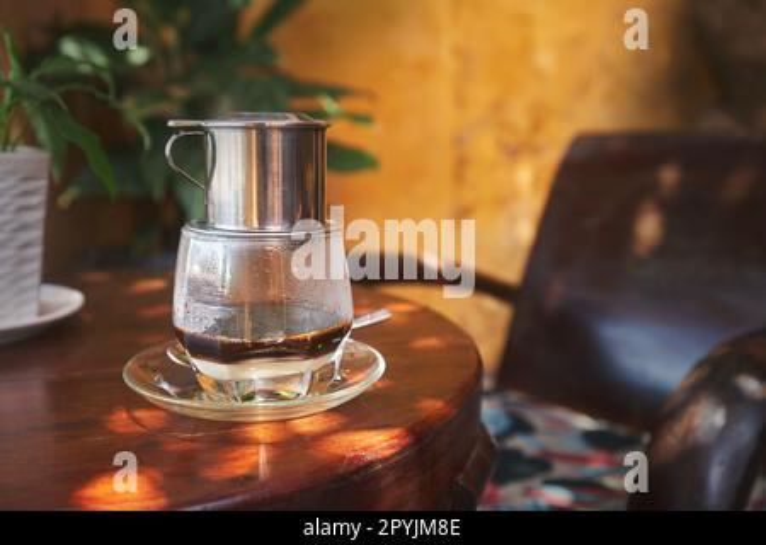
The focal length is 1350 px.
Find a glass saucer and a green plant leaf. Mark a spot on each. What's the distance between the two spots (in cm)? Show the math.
Glass saucer: at (198, 404), depth ≈ 69.2 cm
Green plant leaf: at (85, 147), depth ≈ 77.5 cm
Gap in the image plane ≈ 15.8 cm
Depth gap = 77.5 − 69.2 = 8.3 cm
Total distance = √(gap in the image plane² + depth gap²) = √(15.8² + 8.3²) = 17.8 cm
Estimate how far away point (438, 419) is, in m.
0.697
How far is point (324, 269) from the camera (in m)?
0.699
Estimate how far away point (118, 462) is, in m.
0.643
